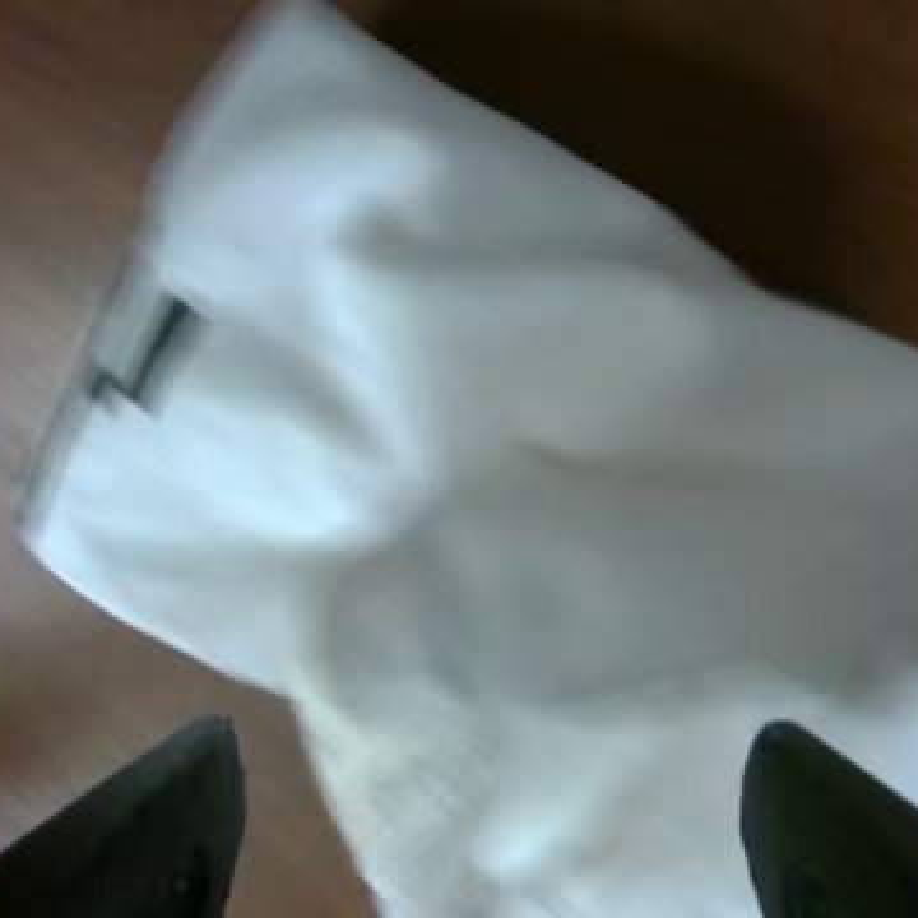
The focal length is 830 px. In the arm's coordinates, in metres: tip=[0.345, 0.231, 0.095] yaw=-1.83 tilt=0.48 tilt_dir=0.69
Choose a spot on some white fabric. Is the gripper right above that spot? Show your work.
White fabric: pixel (531, 495)
Going straight down, the gripper lands at: (605, 624)
Gap right in the image: about -0.015 m
Gap up in the image: about 0.020 m
Image right, in the arm's axes = (cos(yaw), sin(yaw)) = (cos(-1.83), sin(-1.83)) = (-0.256, -0.967)
Image up, in the arm's axes = (-sin(yaw), cos(yaw)) = (0.967, -0.256)
Move = gap right * image right + gap up * image up = -0.015 * (-0.256, -0.967) + 0.020 * (0.967, -0.256) = (0.023, 0.009) m
Goal = tip + move = (0.345, 0.231) + (0.023, 0.009) = (0.368, 0.240) m
Distance to move = sqrt(0.023^2 + 0.009^2) = 0.025 m
Lined up (within 0.02 m)? 0.025 >= 0.02, so no
